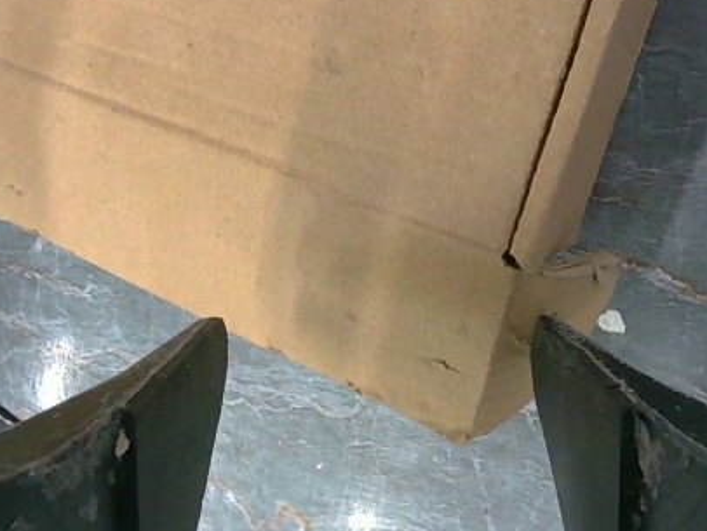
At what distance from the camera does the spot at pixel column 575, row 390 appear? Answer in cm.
11.7cm

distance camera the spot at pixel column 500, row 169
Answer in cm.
13.1cm

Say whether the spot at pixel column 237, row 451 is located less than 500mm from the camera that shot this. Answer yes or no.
Yes

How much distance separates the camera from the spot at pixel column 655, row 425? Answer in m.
0.086m

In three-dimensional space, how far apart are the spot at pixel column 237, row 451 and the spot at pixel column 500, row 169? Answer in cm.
16.2cm

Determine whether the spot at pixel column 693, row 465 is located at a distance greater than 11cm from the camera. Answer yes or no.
No

